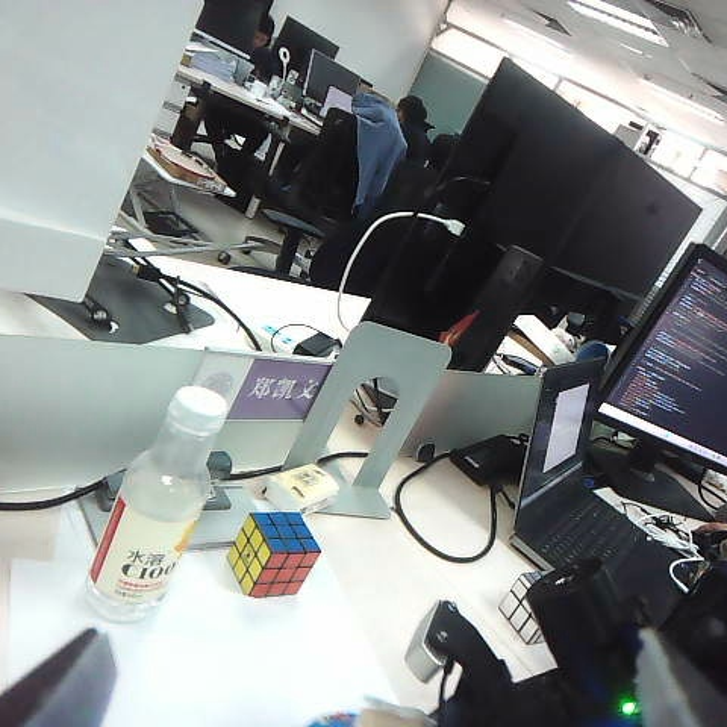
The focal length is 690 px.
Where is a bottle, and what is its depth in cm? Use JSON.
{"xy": [152, 514], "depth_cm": 52.5}
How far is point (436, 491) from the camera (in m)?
1.034
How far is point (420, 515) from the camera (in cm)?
95.1
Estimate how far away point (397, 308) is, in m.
1.198
